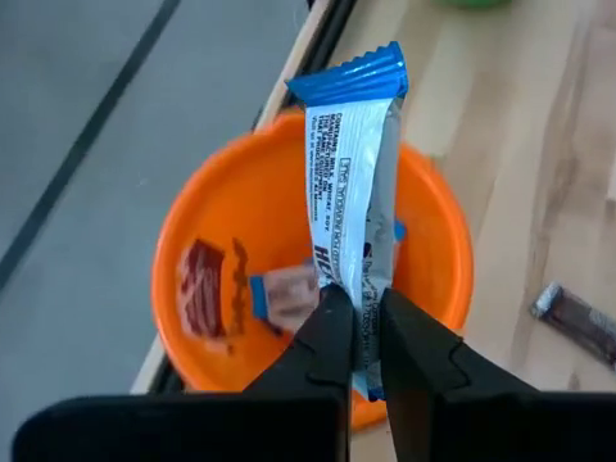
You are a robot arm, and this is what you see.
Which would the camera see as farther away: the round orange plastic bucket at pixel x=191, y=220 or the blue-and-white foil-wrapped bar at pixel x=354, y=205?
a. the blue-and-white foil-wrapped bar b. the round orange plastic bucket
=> b
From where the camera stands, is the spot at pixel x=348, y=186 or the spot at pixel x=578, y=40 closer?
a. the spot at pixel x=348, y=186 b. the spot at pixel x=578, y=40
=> a
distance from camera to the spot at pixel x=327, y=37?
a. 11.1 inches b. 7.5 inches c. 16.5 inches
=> c
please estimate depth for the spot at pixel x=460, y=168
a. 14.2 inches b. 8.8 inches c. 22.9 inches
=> a
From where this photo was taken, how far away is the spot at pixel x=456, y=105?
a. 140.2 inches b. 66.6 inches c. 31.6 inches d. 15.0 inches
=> d
